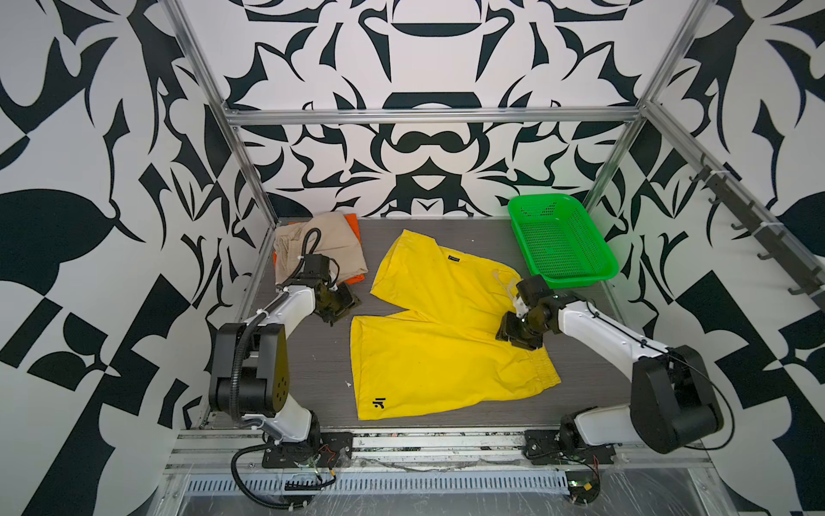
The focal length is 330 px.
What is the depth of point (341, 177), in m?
1.147
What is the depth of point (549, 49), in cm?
84.0
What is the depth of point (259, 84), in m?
0.892
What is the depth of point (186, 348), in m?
0.489
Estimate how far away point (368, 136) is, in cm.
102.6
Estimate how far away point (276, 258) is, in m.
1.054
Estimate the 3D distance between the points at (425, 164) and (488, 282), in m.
0.448
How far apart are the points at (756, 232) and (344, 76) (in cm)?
98.8
